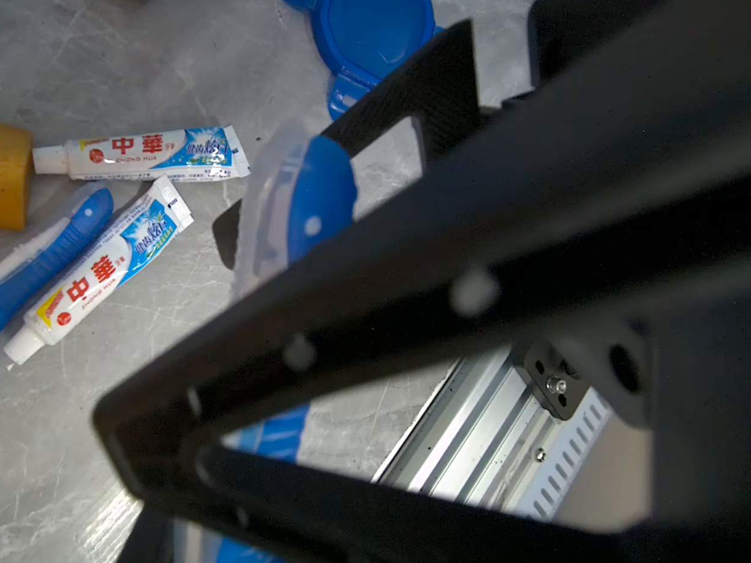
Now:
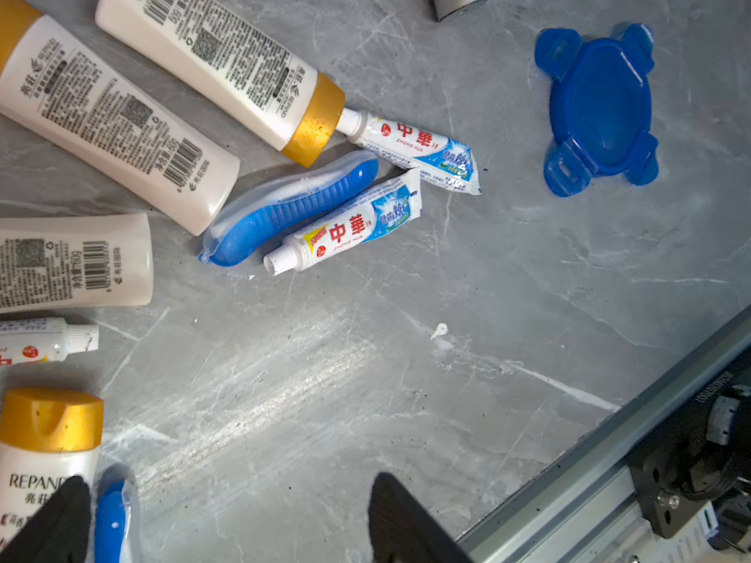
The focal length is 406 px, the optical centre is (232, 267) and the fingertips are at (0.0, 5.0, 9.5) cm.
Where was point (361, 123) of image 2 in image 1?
[66, 159]
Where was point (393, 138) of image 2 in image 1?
[111, 160]
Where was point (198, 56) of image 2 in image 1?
out of view
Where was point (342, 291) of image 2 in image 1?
[128, 335]
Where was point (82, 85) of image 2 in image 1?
out of view
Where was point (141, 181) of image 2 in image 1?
out of view
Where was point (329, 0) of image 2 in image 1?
out of view
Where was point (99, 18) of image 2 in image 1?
out of view
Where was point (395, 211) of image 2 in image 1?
[151, 233]
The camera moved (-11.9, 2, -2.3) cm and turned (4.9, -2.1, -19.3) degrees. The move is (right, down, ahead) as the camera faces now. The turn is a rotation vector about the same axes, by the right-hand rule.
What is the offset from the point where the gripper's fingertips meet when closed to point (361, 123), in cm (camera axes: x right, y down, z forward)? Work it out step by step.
Same point in image 1: (66, 159)
Lens distortion: small
With the camera's turn undone = (66, 159) rotated by (-4.9, 2.1, 19.3) degrees = (124, 152)
Disparity in x = 124 - 361 = -237 px
Pixels from centre = 124 - 232 = -108 px
Depth = (focal length * move right - pixels from centre * move ahead) / disparity = (406 * (-11.9) - (-108) * (-2.3)) / (-237) = (-4831.4 - 248.4) / (-237) = -5079.8 / (-237) = 21.4 cm
Right of the camera: about 6.9 cm
Down from the camera: about -7.1 cm
From the fingertips = (right, down, depth) - fingertips = (6.9, -7.1, 21.4) - (0.0, 5.0, 9.5) = (6.9, -12.1, 11.9) cm
Between the fingers? no
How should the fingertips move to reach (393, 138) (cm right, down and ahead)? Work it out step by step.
Same point in image 1: (111, 160)
Lens distortion: small
With the camera's turn undone = (111, 160) rotated by (-4.9, 2.1, 19.3) degrees = (164, 166)
Disparity in x = 164 - 393 = -229 px
Pixels from centre = 164 - 232 = -68 px
Depth = (focal length * move right - pixels from centre * move ahead) / disparity = (406 * (-11.9) - (-68) * (-2.3)) / (-229) = (-4831.4 - 156.4) / (-229) = -4987.8 / (-229) = 21.8 cm
Right of the camera: about 8.7 cm
Down from the camera: about -6.5 cm
From the fingertips = (right, down, depth) - fingertips = (8.7, -6.5, 21.8) - (0.0, 5.0, 9.5) = (8.7, -11.5, 12.3) cm
Between the fingers? no
